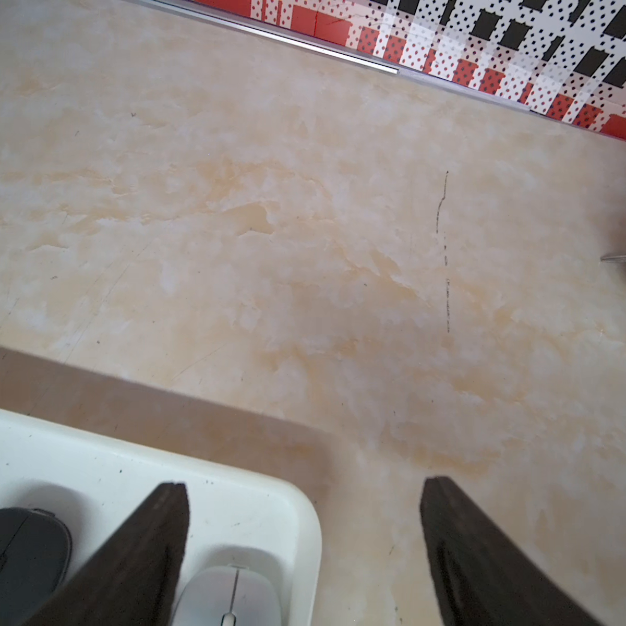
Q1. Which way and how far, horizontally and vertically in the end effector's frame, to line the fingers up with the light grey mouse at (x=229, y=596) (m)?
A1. Left by 0.04 m; down by 0.12 m.

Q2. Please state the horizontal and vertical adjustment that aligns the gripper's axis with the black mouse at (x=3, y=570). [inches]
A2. Left by 6 in; down by 4 in.

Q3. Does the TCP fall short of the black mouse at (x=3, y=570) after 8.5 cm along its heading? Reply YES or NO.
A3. NO.

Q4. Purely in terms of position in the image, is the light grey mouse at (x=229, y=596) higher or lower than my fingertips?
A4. Lower.

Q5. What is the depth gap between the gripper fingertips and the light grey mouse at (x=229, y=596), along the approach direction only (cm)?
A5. Roughly 4 cm.

